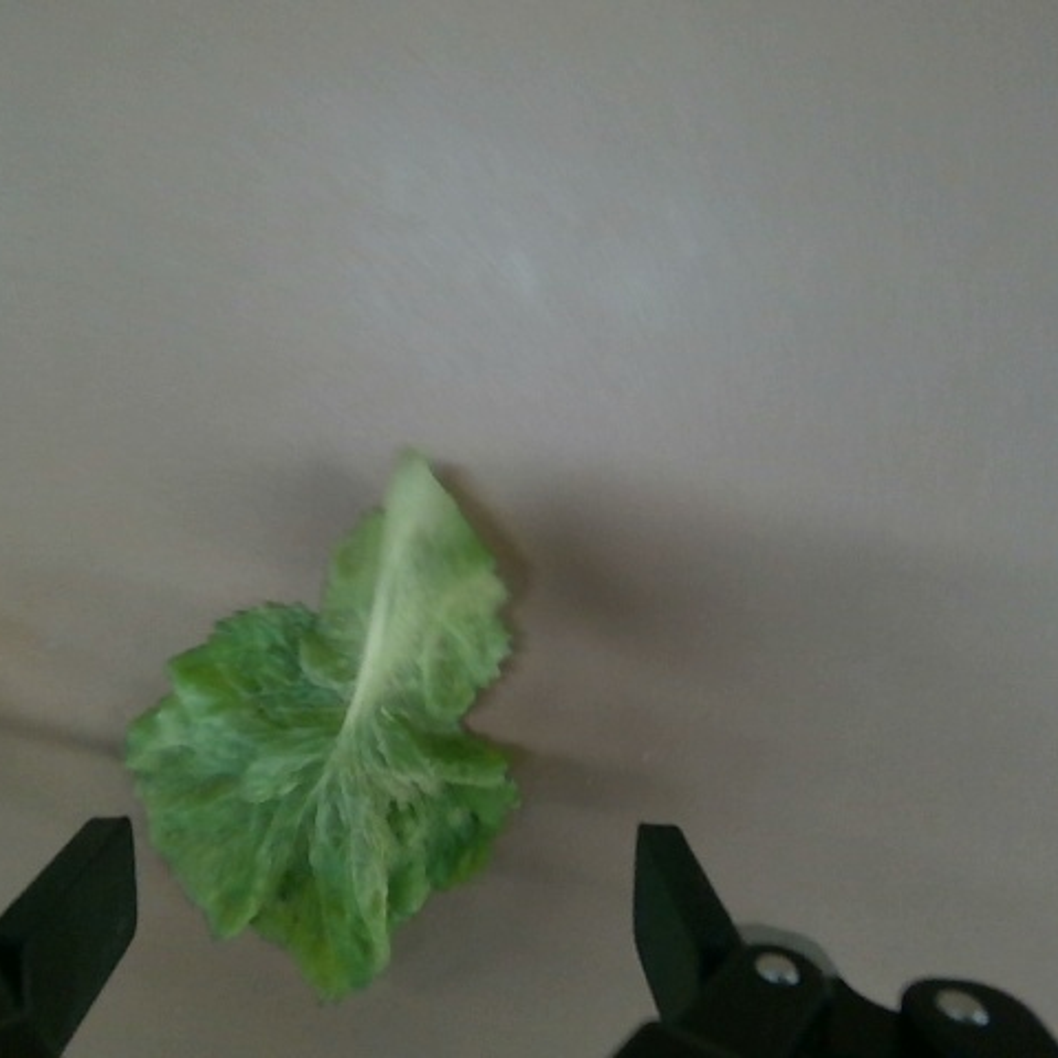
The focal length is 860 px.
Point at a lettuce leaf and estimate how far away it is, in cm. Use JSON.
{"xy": [314, 781], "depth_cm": 25.9}
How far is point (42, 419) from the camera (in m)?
0.272
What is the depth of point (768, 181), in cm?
23.3
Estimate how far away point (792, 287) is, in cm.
23.6
